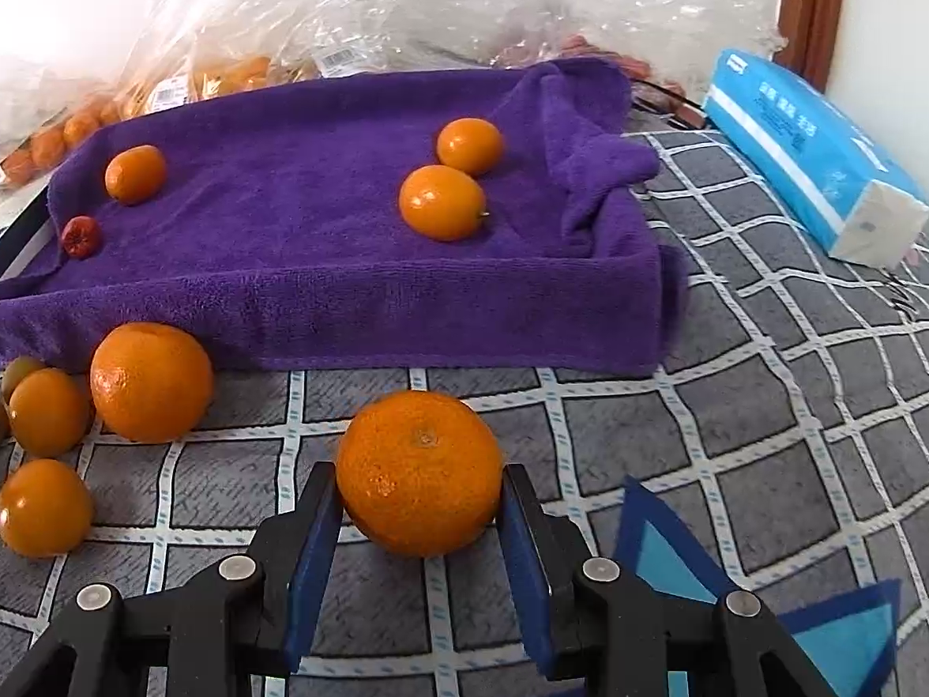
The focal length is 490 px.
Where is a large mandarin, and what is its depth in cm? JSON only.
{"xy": [419, 470], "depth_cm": 9.8}
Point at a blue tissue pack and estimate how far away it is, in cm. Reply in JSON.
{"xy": [814, 156], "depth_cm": 17.9}
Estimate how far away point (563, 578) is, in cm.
7.2
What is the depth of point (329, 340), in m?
0.157
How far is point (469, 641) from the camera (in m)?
0.106
